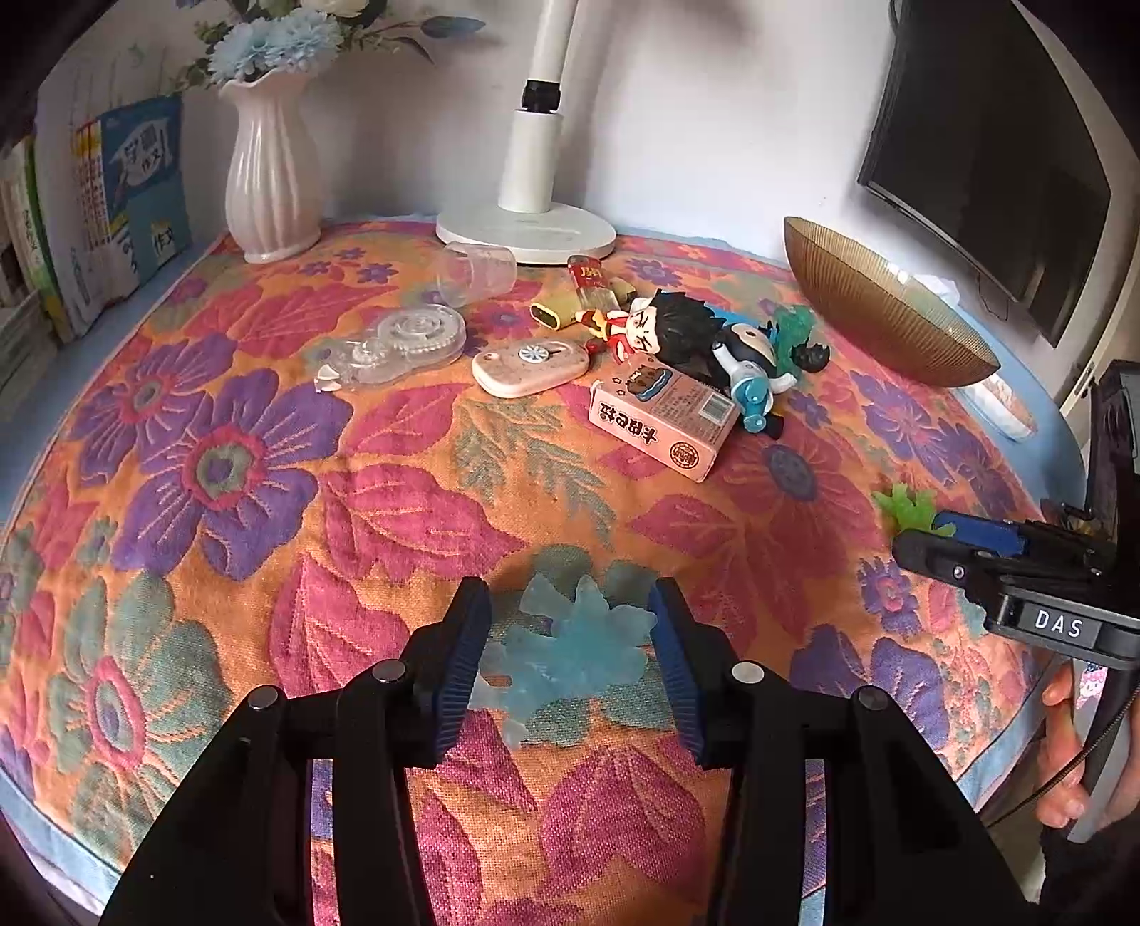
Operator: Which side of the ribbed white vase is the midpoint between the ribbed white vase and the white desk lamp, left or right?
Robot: right
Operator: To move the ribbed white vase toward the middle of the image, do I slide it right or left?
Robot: right
